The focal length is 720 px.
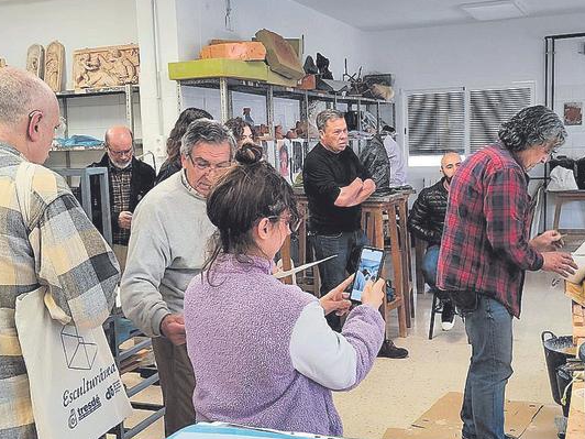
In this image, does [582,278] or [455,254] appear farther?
[455,254]

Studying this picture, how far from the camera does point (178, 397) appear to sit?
7.93ft

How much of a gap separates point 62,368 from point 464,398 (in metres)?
2.03

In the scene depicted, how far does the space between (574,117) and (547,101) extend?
386mm

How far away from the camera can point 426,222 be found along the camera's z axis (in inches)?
214

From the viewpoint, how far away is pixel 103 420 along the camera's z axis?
1.88m

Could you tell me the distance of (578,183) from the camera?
8.69m

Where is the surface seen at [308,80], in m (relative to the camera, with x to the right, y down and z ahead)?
(0.14, -1.23, 6.41)

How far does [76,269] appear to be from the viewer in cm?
166

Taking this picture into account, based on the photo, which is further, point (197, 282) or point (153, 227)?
point (153, 227)

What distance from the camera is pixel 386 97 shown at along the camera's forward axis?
8766 millimetres

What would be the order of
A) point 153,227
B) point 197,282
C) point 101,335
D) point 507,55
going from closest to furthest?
1. point 197,282
2. point 101,335
3. point 153,227
4. point 507,55

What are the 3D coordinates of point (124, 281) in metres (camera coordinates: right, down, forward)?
(-0.53, 0.19, 2.26)

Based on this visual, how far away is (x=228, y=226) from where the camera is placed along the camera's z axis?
154 centimetres

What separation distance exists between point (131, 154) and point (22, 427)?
3.13m

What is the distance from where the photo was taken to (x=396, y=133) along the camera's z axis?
9735 mm

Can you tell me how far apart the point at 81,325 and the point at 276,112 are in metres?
5.18

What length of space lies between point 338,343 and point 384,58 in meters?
8.76

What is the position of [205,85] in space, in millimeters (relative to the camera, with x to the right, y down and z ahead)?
(-650, -996, 5353)

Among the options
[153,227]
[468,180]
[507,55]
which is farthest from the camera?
[507,55]

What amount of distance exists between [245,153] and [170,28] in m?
3.52

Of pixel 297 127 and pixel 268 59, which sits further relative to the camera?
pixel 297 127

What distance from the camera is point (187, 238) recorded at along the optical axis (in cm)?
232
